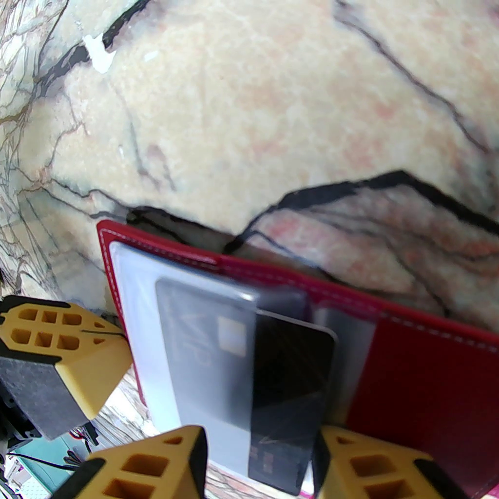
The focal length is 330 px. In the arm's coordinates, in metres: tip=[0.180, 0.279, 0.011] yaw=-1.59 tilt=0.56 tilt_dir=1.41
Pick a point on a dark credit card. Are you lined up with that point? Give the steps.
Dark credit card: at (293, 385)
Where the gripper would land: (270, 413)
Offset right in the picture ≈ 0.007 m
Offset up in the picture ≈ 0.014 m
Picture right, in the arm's axes = (cos(yaw), sin(yaw)) = (cos(-1.59), sin(-1.59)) = (-0.019, -1.000)
Picture up, in the arm's axes = (-sin(yaw), cos(yaw)) = (1.000, -0.019)
Move = offset right × picture right + offset up × picture up = 0.007 × (-0.019, -1.000) + 0.014 × (1.000, -0.019) = (0.014, -0.007) m
Target = tip + move = (0.180, 0.279) + (0.014, -0.007) = (0.194, 0.272) m
Distance to move = √(0.014² + (-0.007)²) = 0.016 m
Lined up (within 0.02 m)? 0.016 < 0.02, so yes
